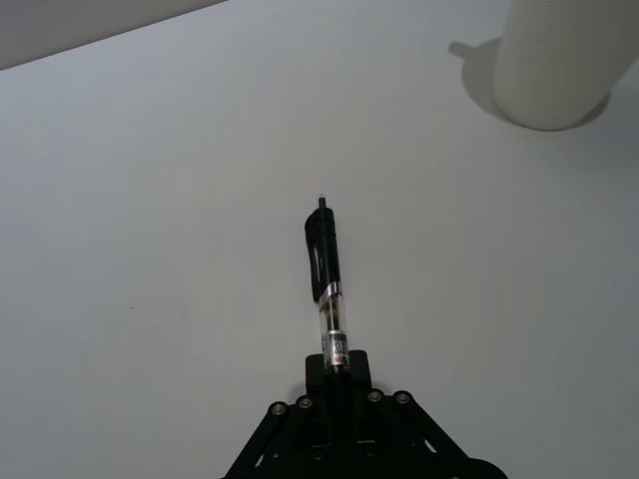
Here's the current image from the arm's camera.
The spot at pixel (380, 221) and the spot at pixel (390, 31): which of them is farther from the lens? the spot at pixel (390, 31)
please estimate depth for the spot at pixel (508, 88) 231 mm
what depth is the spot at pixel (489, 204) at 217 mm
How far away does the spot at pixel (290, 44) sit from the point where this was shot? 286 mm
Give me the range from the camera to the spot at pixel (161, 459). 162 mm
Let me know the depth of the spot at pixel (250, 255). 205 mm
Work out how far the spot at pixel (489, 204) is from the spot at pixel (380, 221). 62 mm
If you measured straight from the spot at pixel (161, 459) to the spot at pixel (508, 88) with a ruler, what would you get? 262 mm
